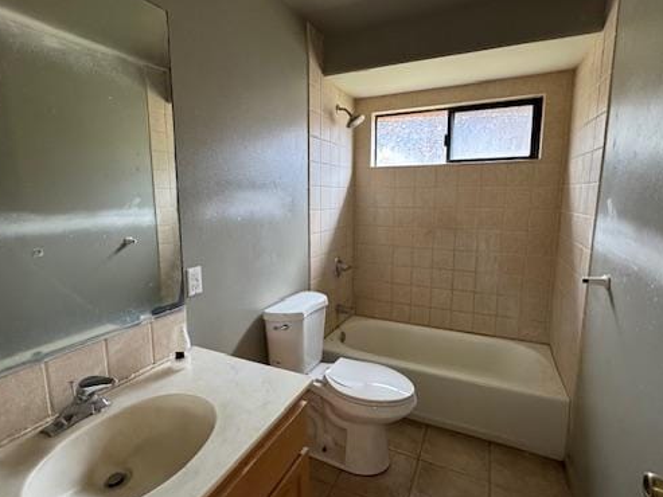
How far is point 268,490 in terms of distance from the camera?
0.87 meters

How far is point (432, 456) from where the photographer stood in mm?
1863

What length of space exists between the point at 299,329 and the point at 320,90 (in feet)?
4.85

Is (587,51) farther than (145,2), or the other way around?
(587,51)

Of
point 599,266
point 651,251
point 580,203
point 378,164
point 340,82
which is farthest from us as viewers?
point 378,164

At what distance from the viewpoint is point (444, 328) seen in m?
2.64

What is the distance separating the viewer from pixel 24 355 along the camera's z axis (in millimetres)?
828

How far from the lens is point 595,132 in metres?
1.59

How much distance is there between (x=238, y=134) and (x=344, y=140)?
4.03ft

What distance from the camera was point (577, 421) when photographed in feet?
5.33

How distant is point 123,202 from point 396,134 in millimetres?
2136

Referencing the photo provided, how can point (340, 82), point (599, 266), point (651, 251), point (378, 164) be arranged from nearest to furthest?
point (651, 251), point (599, 266), point (340, 82), point (378, 164)

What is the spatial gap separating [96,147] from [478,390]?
2100 mm

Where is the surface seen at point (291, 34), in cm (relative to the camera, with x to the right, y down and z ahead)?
(-22, -115, 182)

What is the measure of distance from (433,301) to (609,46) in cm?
177

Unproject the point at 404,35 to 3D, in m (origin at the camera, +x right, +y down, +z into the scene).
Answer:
(0.41, -1.21, 1.94)

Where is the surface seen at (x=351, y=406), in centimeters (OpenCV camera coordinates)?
(9, 75, 163)

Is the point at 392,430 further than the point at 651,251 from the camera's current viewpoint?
Yes

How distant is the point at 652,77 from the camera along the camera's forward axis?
3.29 ft

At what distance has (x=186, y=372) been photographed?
111cm

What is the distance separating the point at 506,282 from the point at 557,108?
1166 millimetres

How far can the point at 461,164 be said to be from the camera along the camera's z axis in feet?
8.04

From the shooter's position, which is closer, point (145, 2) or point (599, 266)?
point (145, 2)
